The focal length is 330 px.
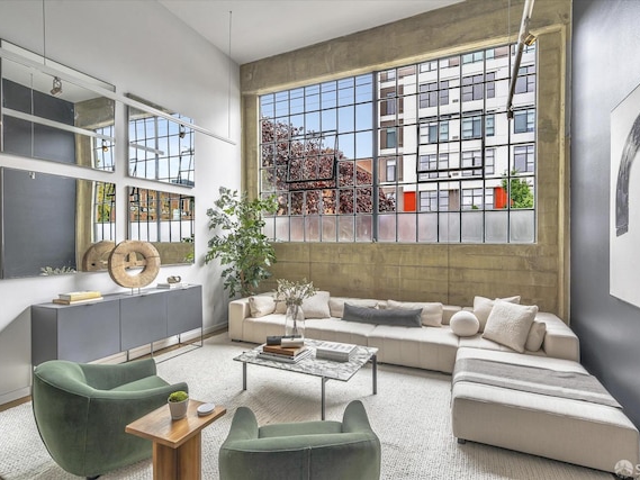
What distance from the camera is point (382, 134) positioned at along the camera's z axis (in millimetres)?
5191

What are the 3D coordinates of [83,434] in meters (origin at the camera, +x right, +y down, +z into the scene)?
(-1.33, 1.10, 1.90)

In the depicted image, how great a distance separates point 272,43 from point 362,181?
9.09ft

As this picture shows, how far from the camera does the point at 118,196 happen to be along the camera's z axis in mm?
4064

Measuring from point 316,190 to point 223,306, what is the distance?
8.47 feet

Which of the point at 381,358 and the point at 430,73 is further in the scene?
the point at 430,73

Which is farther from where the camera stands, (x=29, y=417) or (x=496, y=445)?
(x=29, y=417)

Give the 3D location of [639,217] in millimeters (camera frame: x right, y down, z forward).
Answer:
(2106, -148, 2085)

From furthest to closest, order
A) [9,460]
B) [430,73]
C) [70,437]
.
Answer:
[430,73], [9,460], [70,437]

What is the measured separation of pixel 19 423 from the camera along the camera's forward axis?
2.74 metres

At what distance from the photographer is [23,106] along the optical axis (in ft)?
10.5

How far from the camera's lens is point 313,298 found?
15.8 ft

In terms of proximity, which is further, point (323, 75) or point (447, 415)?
point (323, 75)

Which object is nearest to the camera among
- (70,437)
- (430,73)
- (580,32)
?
(70,437)

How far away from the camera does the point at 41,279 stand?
11.0 ft

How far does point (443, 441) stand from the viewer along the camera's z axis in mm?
2403

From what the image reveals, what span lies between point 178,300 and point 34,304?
1408mm

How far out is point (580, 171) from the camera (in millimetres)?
3463

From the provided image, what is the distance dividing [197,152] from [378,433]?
4.57 m

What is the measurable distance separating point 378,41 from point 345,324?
4.31m

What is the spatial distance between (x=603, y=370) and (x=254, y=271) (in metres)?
4.52

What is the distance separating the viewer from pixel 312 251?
18.4 ft

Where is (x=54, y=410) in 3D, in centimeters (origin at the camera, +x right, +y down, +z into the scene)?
(-149, 96, 189)
